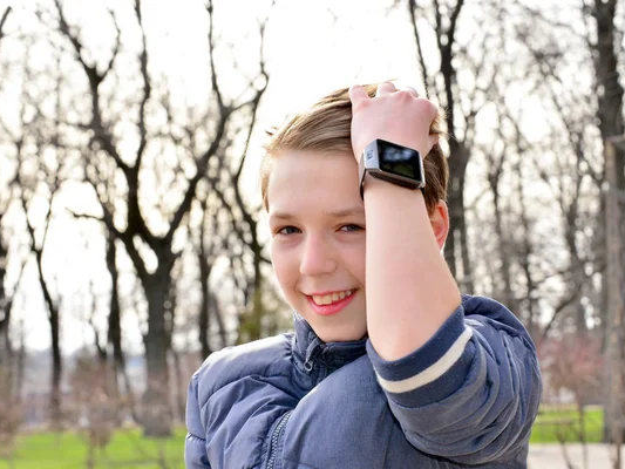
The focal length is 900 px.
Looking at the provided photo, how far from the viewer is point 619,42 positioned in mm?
16243

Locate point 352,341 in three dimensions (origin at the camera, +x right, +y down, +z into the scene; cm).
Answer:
(6, 16, 132)

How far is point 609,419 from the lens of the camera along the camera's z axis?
7.85 m

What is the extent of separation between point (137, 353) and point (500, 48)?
27.6 metres

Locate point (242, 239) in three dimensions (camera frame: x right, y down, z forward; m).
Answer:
(-1.70, 0.13, 21.74)

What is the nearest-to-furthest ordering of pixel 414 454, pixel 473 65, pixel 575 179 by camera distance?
pixel 414 454
pixel 473 65
pixel 575 179

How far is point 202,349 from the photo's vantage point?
80.1ft

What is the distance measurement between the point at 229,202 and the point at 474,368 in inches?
852

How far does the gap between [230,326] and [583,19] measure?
71.5ft

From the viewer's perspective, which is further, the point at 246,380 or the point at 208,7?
the point at 208,7

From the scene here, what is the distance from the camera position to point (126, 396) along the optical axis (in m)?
12.7

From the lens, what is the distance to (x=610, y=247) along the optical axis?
26.2 ft

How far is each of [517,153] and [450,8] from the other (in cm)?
951

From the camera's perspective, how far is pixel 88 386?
38.5 feet

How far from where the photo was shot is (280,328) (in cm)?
1520

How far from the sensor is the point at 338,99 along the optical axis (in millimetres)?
1318

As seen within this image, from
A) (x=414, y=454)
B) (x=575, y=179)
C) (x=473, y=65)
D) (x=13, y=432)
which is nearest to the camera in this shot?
(x=414, y=454)

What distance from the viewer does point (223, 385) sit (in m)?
1.45

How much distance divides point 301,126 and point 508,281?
20530mm

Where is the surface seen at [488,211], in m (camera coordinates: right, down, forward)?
(4.95, -0.64, 25.20)

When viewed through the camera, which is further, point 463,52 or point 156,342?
point 156,342

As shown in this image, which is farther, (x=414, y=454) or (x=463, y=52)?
(x=463, y=52)

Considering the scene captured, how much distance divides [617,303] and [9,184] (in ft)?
63.8
